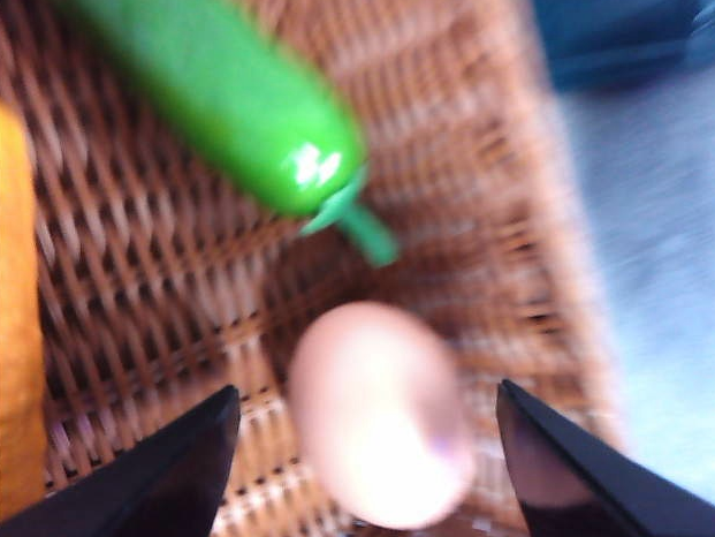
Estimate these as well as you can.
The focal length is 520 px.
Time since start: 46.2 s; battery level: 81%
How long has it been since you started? 46.2 seconds
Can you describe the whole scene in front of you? I see a brown woven basket holding a shiny green vegetable with a stem, a pale egg-shaped object and part of something orange at the left edge. Two dark gripper fingers are at the bottom, on either side of the pale object. Outside the basket there is a blurry grey surface and a dark blue object in the top right corner.
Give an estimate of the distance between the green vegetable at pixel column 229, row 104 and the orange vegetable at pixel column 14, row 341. 5.8 cm.
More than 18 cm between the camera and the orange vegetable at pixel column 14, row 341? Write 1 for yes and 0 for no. 0
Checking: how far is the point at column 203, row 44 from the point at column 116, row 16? 1.7 cm.
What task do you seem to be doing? I seem to be picking up or putting down a pale egg-shaped object in a basket.
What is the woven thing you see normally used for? Holding or carrying things
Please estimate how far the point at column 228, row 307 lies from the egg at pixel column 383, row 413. 5.1 cm.
